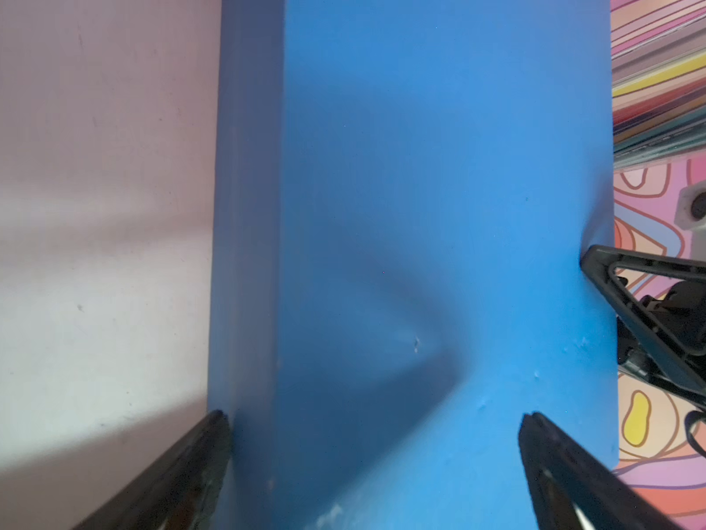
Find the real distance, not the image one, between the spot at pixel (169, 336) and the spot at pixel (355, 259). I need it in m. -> 0.125 meters
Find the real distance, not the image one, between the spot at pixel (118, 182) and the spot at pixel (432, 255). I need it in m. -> 0.152 meters
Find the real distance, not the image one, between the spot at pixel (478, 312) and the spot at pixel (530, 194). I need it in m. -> 0.063 meters
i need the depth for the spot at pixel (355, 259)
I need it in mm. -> 86 millimeters
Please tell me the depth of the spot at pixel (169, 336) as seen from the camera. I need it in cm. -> 16.0 centimeters
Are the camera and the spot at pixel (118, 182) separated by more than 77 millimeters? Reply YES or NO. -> YES
